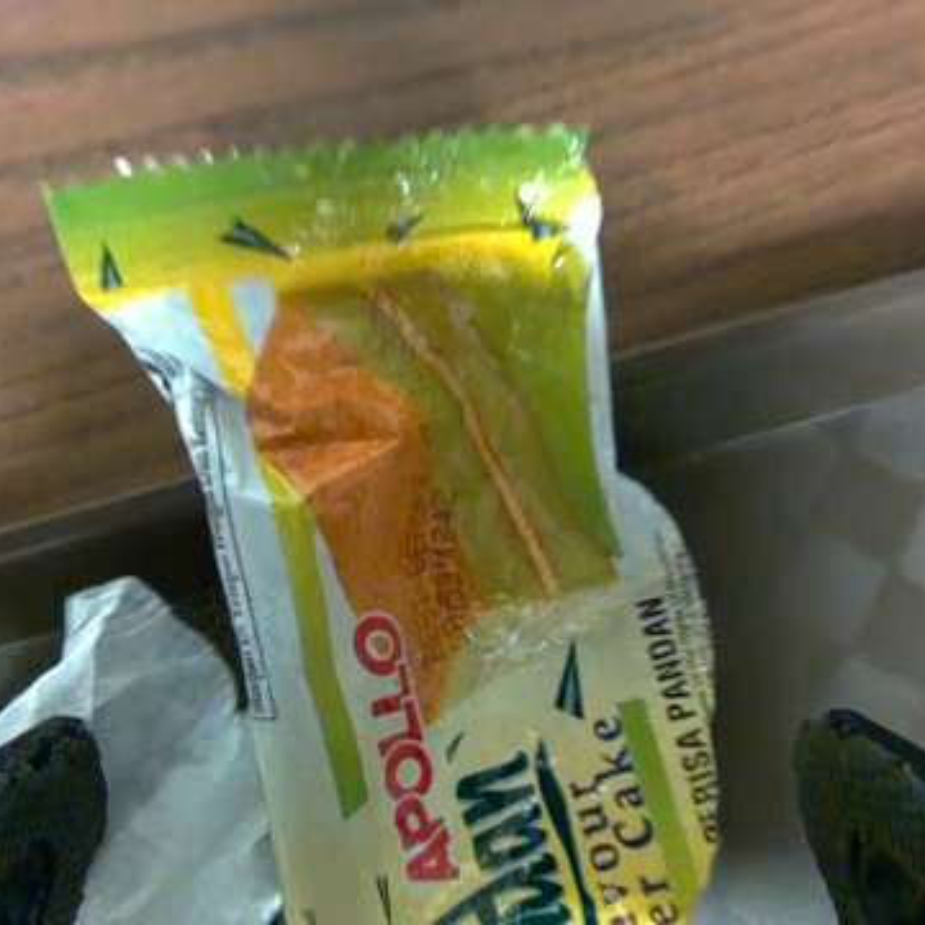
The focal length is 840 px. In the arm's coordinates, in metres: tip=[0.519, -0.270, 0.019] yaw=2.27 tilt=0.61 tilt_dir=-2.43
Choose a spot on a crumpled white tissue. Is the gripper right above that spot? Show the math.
Crumpled white tissue: pixel (134, 733)
Where the gripper would land: (437, 759)
Offset right in the picture ≈ -0.034 m
Offset up in the picture ≈ 0.003 m
Picture right, in the arm's axes = (cos(yaw), sin(yaw)) = (cos(2.27), sin(2.27)) = (-0.644, 0.765)
Picture up, in the arm's axes = (-sin(yaw), cos(yaw)) = (-0.765, -0.644)
Move = offset right × picture right + offset up × picture up = -0.034 × (-0.644, 0.765) + 0.003 × (-0.765, -0.644) = (0.020, -0.028) m
Goal = tip + move = (0.519, -0.270) + (0.020, -0.028) = (0.539, -0.298) m
Length of the move = √(0.020² + (-0.028)²) = 0.034 m
Lined up (within 0.02 m)? 0.034 ≥ 0.02, so no
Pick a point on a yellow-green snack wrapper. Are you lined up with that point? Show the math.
Yellow-green snack wrapper: pixel (417, 517)
Where the gripper would land: (437, 759)
Offset right in the picture ≈ -0.002 m
Offset up in the picture ≈ 0.027 m
Picture right, in the arm's axes = (cos(yaw), sin(yaw)) = (cos(2.27), sin(2.27)) = (-0.644, 0.765)
Picture up, in the arm's axes = (-sin(yaw), cos(yaw)) = (-0.765, -0.644)
Move = offset right × picture right + offset up × picture up = -0.002 × (-0.644, 0.765) + 0.027 × (-0.765, -0.644) = (-0.019, -0.019) m
Goal = tip + move = (0.519, -0.270) + (-0.019, -0.019) = (0.500, -0.289) m
Length of the move = √((-0.019)² + (-0.019)²) = 0.027 m
Lined up (within 0.02 m)? 0.027 ≥ 0.02, so no
